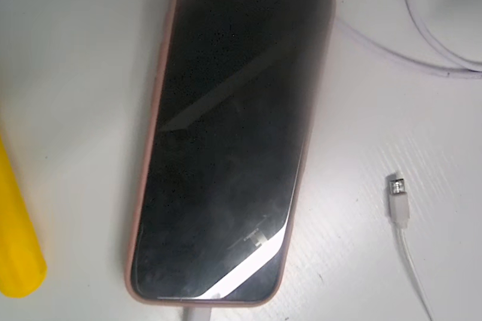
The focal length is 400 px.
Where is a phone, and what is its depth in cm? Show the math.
Location: (252, 8)
Edge pixels: (150, 116), (306, 147)
Span in pixels = sqrt((306 - 150)^2 + (147 - 116)^2) = 159 px
Real span ≈ 7.1 cm
Distance from the camera = focal length * real span / span in pixels = 400 * 7.1 / 159 = 17.9 cm
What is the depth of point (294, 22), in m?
0.181
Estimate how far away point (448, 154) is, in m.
0.230
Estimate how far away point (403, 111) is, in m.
0.217
